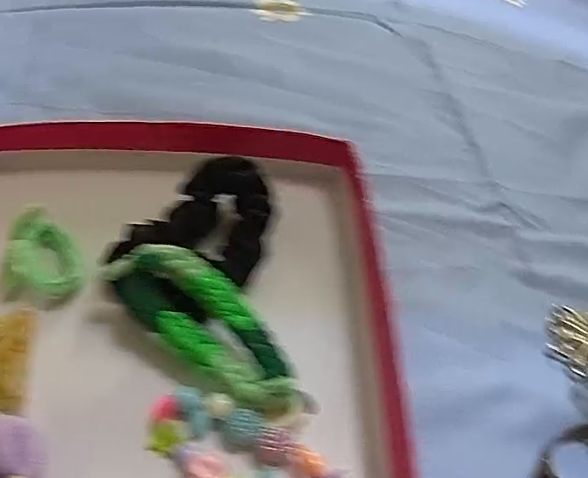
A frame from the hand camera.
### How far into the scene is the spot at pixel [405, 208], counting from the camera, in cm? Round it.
About 30 cm

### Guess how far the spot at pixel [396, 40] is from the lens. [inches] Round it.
About 17 in

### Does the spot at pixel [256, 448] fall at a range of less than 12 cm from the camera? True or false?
False

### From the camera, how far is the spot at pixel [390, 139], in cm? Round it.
About 34 cm

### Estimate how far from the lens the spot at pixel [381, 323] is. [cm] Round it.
About 21 cm

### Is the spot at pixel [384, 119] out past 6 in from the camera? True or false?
True

